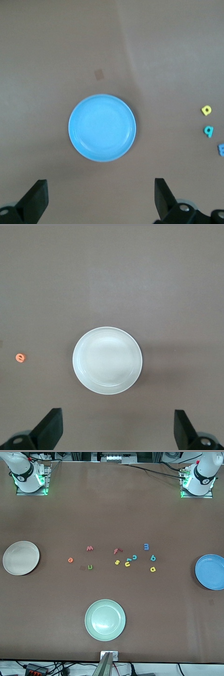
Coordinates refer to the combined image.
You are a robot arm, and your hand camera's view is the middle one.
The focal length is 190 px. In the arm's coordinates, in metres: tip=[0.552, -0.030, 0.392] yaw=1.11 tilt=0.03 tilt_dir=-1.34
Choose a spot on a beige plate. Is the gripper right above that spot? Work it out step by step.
Beige plate: pixel (107, 360)
Going straight down, the gripper lands at: (130, 346)
Offset right in the image ≈ -0.068 m
Offset up in the image ≈ -0.039 m
Image right, in the arm's axes = (cos(yaw), sin(yaw)) = (cos(1.11), sin(1.11)) = (0.445, 0.896)
Image up, in the arm's axes = (-sin(yaw), cos(yaw)) = (-0.896, 0.445)
Move = offset right * image right + offset up * image up = -0.068 * (0.445, 0.896) + (-0.039) * (-0.896, 0.445) = (0.005, -0.078) m
New position = tip + move = (0.552, -0.030) + (0.005, -0.078) = (0.557, -0.108) m
Distance to move = sqrt(0.005^2 + (-0.078)^2) = 0.078 m
Lined up (within 0.02 m)? 0.078 >= 0.02, so no
